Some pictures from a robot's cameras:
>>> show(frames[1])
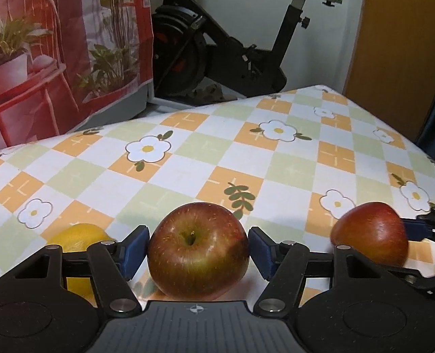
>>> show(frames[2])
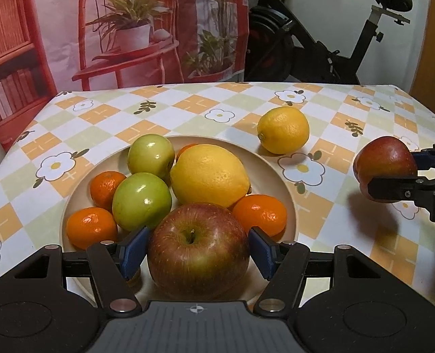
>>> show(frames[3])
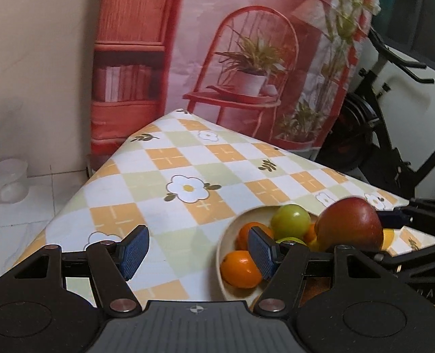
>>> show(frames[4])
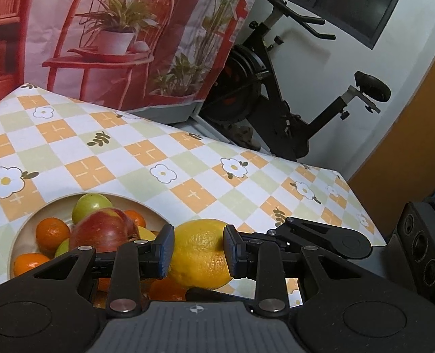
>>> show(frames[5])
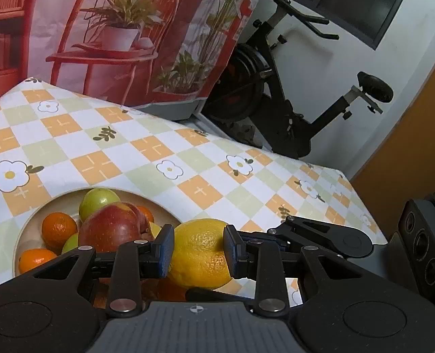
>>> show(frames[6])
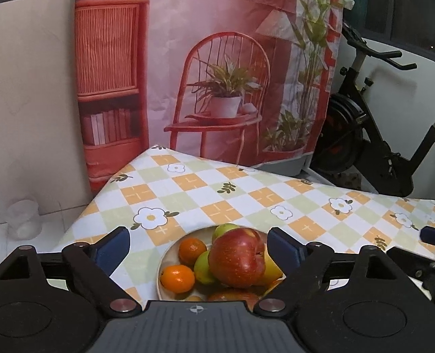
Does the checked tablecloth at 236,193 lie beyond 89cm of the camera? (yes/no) No
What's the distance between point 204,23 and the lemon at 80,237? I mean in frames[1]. 113.2cm
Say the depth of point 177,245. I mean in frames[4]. 16.4cm
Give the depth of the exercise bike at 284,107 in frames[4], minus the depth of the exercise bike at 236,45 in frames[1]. 24.9cm
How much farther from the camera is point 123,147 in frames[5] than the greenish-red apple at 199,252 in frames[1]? 24.2cm
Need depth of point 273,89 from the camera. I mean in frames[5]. 128.3cm
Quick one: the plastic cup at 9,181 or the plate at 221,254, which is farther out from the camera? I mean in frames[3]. The plastic cup
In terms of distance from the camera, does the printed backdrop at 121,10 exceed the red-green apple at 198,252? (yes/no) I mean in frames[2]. Yes
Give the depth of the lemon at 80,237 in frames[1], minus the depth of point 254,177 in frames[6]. -41.2cm
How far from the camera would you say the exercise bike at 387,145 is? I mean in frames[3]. 112.3cm
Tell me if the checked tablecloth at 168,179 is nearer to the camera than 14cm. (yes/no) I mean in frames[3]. No
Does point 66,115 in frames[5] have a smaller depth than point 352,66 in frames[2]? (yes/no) Yes
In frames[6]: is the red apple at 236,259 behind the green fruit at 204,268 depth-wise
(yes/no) No
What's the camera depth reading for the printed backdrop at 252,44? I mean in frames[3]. 74.8cm
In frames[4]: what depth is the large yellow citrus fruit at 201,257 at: 15.9cm
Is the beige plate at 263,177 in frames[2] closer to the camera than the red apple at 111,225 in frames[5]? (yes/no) No
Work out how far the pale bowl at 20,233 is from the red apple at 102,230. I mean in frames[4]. 11.6cm
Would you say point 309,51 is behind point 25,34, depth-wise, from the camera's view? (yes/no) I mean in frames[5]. Yes
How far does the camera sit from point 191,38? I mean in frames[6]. 71.4cm
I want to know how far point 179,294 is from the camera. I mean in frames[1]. 12.6cm
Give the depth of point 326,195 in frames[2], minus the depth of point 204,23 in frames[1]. -75.9cm
